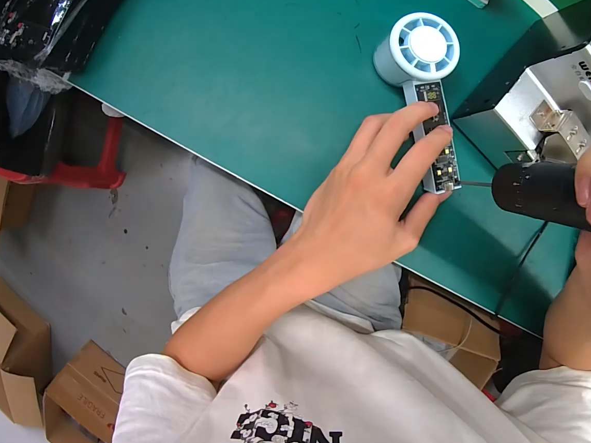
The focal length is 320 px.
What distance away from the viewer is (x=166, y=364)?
0.280 metres

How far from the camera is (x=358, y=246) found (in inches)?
9.13

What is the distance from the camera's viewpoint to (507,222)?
0.283 m

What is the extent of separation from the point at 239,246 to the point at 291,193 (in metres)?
0.251

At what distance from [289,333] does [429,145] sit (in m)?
0.276

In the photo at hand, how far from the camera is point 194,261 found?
48.9 centimetres

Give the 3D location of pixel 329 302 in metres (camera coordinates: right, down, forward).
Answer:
(0.047, 0.115, 0.444)

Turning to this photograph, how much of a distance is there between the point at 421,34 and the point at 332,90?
0.304ft

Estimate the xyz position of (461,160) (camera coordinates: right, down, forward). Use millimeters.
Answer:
(154, -61, 269)

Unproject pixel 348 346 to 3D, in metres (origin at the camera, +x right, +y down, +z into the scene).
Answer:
(0.055, 0.139, 0.332)

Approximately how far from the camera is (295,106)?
26.9 centimetres

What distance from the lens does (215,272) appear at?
0.477m

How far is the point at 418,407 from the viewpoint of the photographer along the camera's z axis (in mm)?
238

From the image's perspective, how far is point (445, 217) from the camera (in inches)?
11.18

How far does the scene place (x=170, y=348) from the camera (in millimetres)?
311
